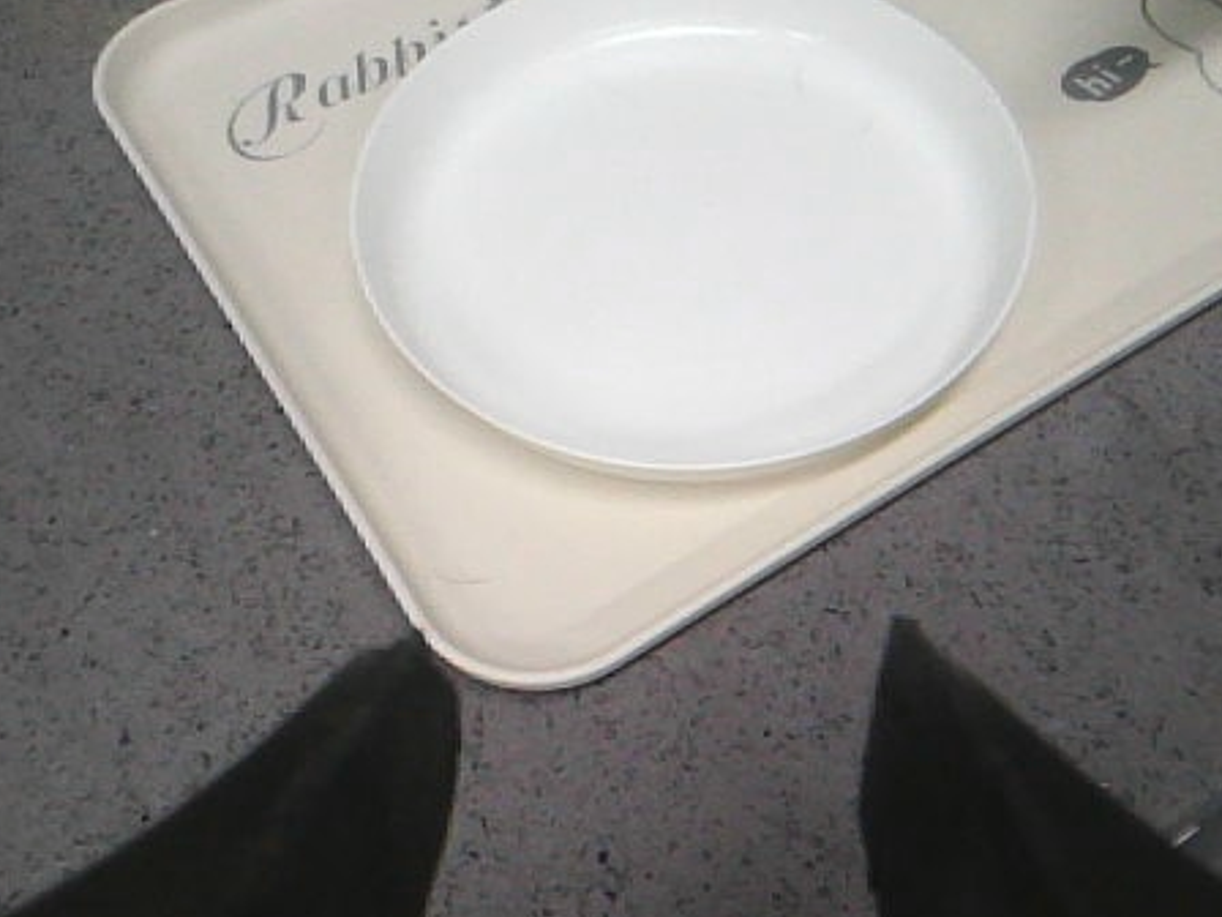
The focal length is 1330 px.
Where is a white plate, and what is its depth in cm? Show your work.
Pixel: (694, 219)
Edges: (353, 219), (1032, 219)
Span in the image = 1032 - 353 = 679 px
True span ≈ 18.1 cm
Depth = focal length · true span / span in the image = 1330 · 18.1 / 679 = 35.5 cm
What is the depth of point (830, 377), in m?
0.344
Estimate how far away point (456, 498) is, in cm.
33.1
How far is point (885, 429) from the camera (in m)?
0.327
